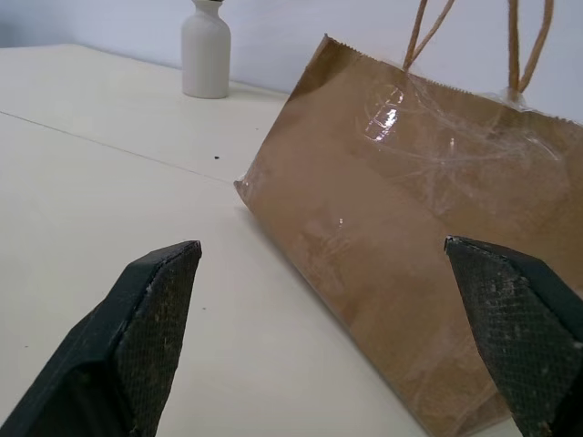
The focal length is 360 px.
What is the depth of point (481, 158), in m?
0.160
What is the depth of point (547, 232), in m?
0.136
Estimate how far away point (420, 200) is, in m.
0.177
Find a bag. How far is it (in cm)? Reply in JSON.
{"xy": [381, 161], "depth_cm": 19.8}
